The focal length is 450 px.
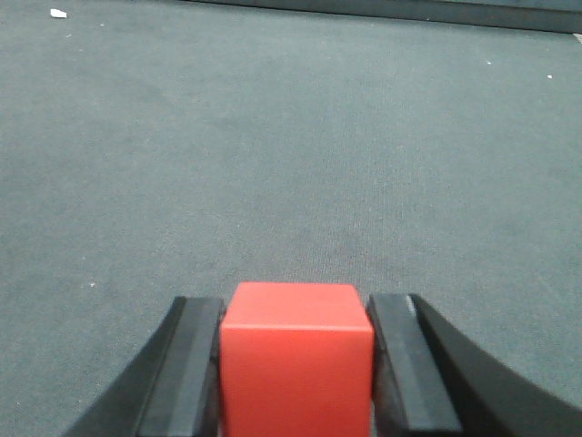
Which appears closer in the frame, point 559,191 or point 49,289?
point 49,289

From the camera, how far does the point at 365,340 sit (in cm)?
9.8

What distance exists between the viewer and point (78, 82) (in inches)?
26.64

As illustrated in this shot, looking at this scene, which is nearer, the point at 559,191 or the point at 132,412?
the point at 132,412

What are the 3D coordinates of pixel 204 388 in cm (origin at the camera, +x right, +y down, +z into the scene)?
(-1.6, 3.3, 8.1)

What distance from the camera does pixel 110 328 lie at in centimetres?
36.2

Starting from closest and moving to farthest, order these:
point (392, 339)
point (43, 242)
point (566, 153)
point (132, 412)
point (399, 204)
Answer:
point (132, 412) → point (392, 339) → point (43, 242) → point (399, 204) → point (566, 153)

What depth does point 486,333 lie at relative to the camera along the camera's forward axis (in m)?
0.371

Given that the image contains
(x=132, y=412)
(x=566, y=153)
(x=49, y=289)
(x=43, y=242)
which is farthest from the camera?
(x=566, y=153)

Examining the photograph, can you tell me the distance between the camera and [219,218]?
1.530ft

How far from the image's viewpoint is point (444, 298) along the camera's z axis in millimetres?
396

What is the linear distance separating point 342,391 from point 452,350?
2.8 cm

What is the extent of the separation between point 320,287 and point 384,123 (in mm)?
524

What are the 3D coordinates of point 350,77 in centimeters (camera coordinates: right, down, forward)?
(9.5, -20.0, 71.5)

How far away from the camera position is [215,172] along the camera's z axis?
52.4 centimetres

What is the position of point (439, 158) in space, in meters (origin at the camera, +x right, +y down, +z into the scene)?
(0.183, -0.055, 0.554)

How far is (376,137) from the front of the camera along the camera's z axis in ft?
1.923

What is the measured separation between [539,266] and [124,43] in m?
0.718

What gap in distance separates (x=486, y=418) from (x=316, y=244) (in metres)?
0.375

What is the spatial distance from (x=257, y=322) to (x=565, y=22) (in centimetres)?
99.5

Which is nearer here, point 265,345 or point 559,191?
point 265,345

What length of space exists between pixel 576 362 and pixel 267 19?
0.775 meters

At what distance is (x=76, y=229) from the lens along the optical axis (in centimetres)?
44.5
